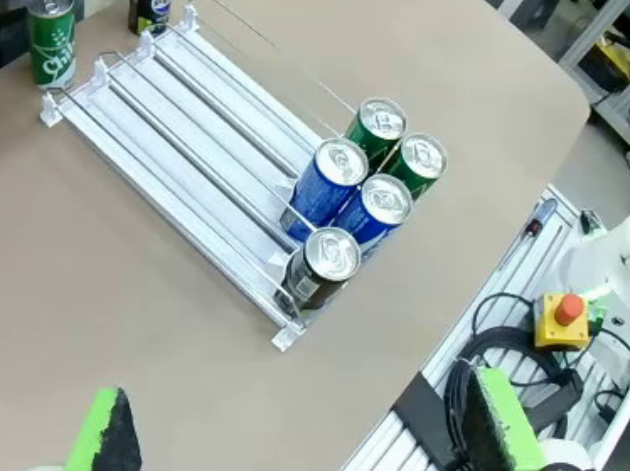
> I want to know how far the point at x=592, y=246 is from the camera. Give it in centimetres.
Around 93.3 centimetres.
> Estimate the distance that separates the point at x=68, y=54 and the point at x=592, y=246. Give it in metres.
Just about 0.824 metres.
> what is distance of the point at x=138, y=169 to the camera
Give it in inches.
I'd estimate 25.5 inches.
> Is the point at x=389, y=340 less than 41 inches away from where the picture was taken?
yes
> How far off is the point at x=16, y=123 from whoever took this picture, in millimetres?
About 632 millimetres from the camera.
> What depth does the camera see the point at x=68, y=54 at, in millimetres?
Somewhere near 616 millimetres.
